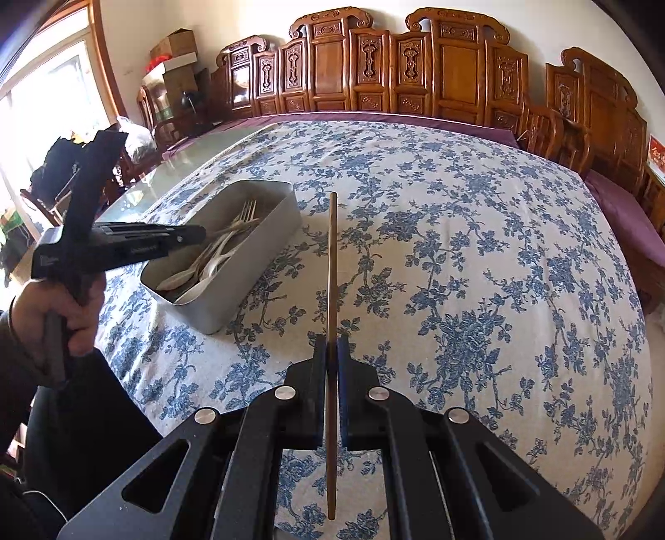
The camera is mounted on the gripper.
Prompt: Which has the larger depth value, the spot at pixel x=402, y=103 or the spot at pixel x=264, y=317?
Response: The spot at pixel x=402, y=103.

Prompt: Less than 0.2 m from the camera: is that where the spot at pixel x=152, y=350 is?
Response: Nope.

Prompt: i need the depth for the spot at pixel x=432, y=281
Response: ~0.252 m.

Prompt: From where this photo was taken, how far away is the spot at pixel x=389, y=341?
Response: ~0.218 m.

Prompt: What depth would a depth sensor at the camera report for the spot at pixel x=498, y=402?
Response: ~0.162 m.

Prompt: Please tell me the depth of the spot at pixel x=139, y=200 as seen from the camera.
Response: ~0.561 m.

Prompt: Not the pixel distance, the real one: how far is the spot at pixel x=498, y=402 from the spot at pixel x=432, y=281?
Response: ~0.140 m.

